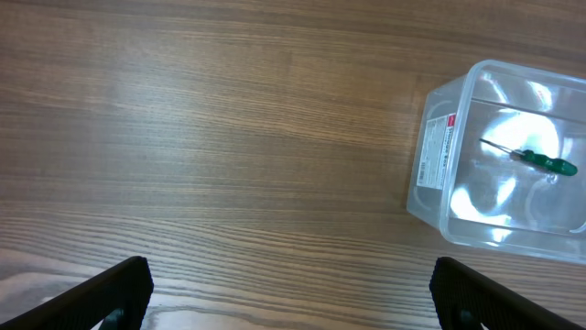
1. The gripper needs to line up with the white label at <440, 125>; what side-to-side move does that take?
The side-to-side move that centers the gripper on the white label at <440, 125> is 16.6 centimetres right.
2. Work out how far the gripper fingertips are from the container at <501, 205>.
The straight-line distance between the gripper tips and the container at <501, 205> is 42.0 centimetres.
3. What distance along the pointing axis separates the jaws from the white label at <440, 125>?
The fingertips would come level with the white label at <440, 125> after a forward move of 24.9 centimetres.
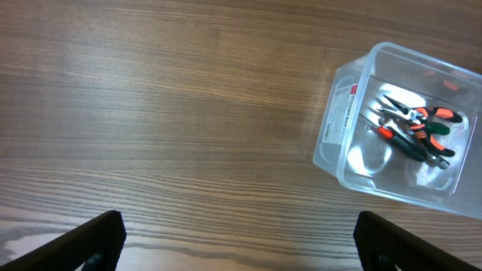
4. The gripper needs to line up with the container at <397, 72>; what side-to-side move does that take?
The side-to-side move that centers the gripper on the container at <397, 72> is 24.3 centimetres right.
5. Work out how far the gripper fingertips are from the white label at <343, 95>.
The straight-line distance between the gripper tips and the white label at <343, 95> is 28.8 centimetres.
6. What distance along the pointing axis separates the jaws from the container at <397, 72>?
The fingertips would come level with the container at <397, 72> after a forward move of 31.3 centimetres.
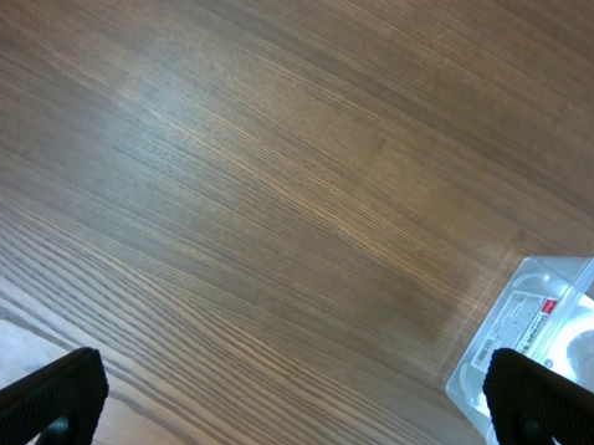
7. The gripper needs to line up with the container at <587, 312>; what side-to-side move does that take?
The side-to-side move that centers the gripper on the container at <587, 312> is 29.5 centimetres right.
8. Work out how far the gripper fingertips are from the white label at <528, 308>.
The straight-line distance between the gripper tips and the white label at <528, 308> is 32.3 centimetres.
9. What distance along the pointing axis separates the jaws from the container at <587, 312>?
The fingertips would come level with the container at <587, 312> after a forward move of 25.8 centimetres.
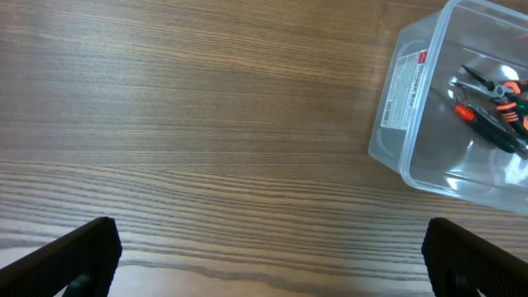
10. The gripper needs to line up with the container at <479, 35>; what side-to-side move does that take?
The side-to-side move that centers the gripper on the container at <479, 35> is 24.4 centimetres right.
11. Work out how far the gripper fingertips are from the pliers at <499, 92>.
The straight-line distance between the gripper tips and the pliers at <499, 92> is 41.7 centimetres.
12. What distance along the pointing axis separates the jaws from the container at <479, 35>?
The fingertips would come level with the container at <479, 35> after a forward move of 31.5 centimetres.
